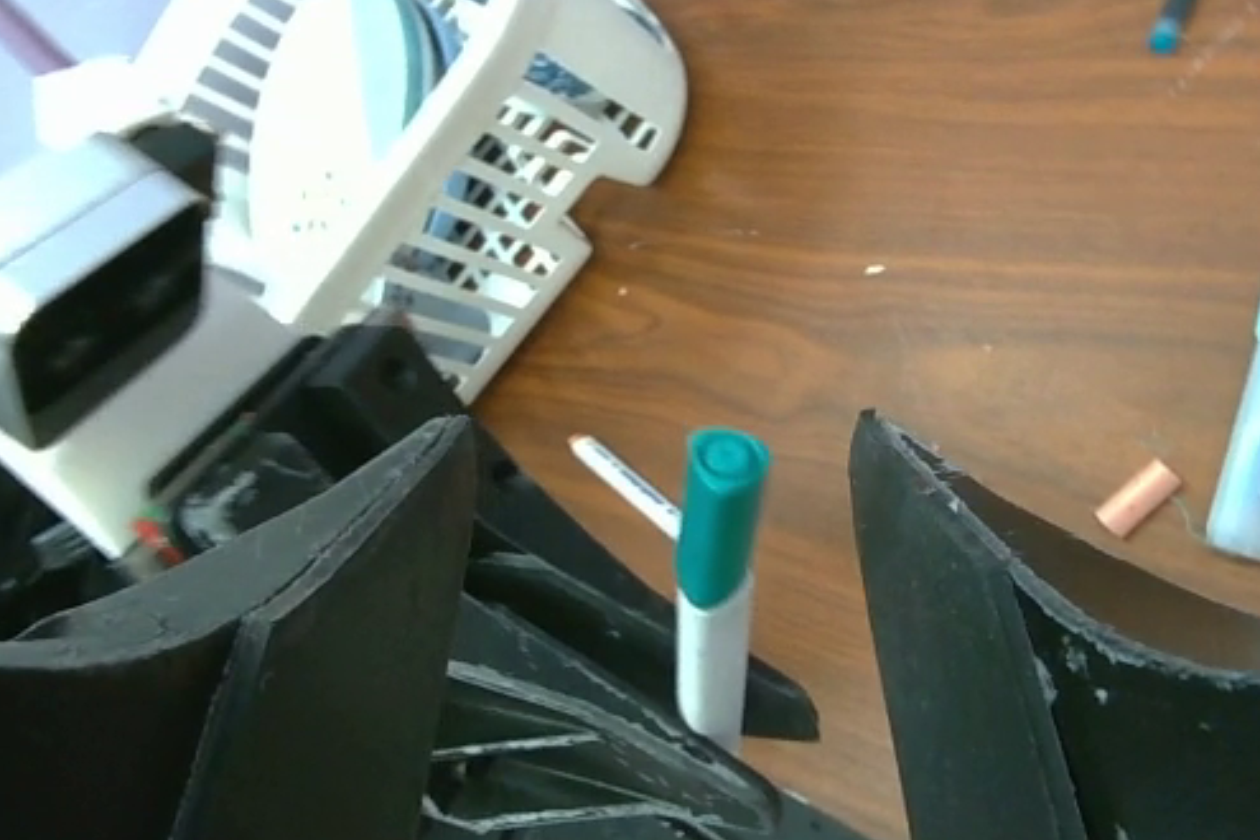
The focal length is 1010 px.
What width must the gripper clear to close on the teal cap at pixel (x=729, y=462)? About 1.2 centimeters across.
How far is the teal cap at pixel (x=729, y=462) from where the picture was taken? The teal cap at pixel (x=729, y=462) sits about 14.7 centimeters away.
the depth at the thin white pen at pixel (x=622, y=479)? 50.3 centimeters, roughly.
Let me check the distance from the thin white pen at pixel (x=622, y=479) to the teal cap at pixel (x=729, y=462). I get 36.2 centimeters.
